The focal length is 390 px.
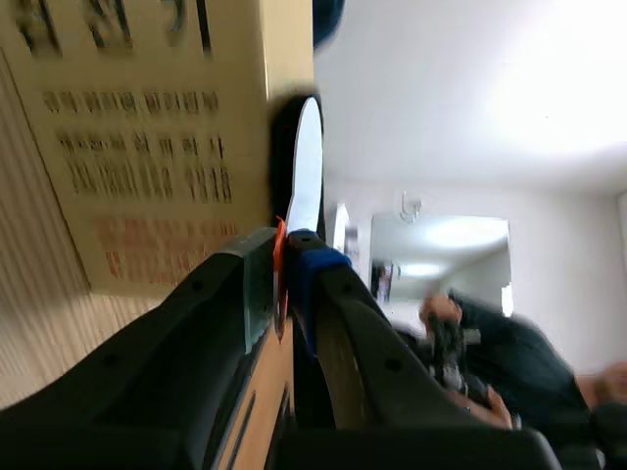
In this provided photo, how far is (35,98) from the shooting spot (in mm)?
148

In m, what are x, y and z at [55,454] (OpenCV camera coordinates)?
(-0.029, 0.024, 0.041)

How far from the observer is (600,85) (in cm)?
143.3

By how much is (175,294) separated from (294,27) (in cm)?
13.3

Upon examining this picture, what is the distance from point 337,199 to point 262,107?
2.474m

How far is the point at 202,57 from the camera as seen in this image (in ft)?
0.425

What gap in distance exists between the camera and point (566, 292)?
224.6 centimetres

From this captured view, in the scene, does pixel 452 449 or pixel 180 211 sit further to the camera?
pixel 180 211

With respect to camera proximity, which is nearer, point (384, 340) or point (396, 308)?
point (384, 340)

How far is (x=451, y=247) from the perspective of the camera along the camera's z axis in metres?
2.676

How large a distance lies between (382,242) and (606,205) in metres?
1.383

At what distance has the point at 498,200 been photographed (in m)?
2.418

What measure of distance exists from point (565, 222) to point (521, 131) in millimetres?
866

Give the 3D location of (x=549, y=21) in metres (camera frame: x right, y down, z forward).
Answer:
(0.730, -0.674, 1.201)

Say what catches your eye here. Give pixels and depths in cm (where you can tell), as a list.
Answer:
- box (148,117): 14.4 cm
- white disc (306,162)

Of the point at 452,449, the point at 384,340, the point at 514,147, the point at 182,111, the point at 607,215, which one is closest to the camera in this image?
the point at 452,449

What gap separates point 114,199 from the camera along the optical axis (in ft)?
0.542

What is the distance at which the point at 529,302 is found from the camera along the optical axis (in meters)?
2.277
